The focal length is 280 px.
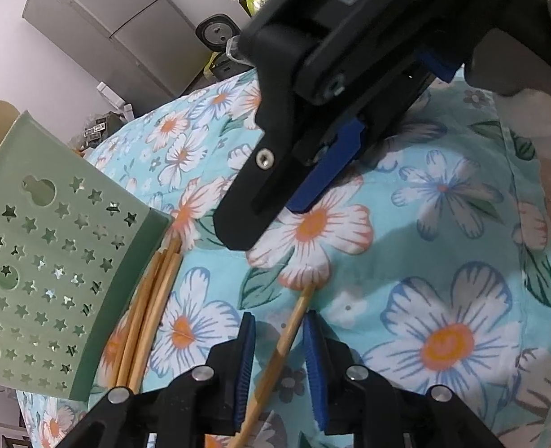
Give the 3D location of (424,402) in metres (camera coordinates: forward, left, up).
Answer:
(0.059, -0.043, -0.050)

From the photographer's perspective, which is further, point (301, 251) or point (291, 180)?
point (301, 251)

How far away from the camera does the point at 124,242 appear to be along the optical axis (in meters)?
0.175

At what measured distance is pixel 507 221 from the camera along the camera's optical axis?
8.4 centimetres

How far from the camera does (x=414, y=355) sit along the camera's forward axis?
0.273 ft

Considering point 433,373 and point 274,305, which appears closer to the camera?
point 433,373

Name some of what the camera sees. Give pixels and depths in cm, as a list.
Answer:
- green holder (47, 277): 13.1 cm
- flowered cloth (434, 232): 10.0 cm
- single chopstick (271, 371): 10.3 cm

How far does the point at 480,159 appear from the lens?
0.334ft

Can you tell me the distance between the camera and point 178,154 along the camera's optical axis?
24.1cm

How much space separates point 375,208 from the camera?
0.121m

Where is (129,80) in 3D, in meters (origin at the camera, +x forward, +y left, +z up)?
(1.598, 1.038, 1.066)

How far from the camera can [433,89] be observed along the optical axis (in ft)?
0.448

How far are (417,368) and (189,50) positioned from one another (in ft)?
7.263

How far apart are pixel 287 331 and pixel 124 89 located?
2243mm

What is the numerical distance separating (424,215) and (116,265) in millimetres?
191

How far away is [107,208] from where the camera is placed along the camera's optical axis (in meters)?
0.160

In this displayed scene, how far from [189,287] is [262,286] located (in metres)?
0.049

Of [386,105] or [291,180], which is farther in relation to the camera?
[386,105]
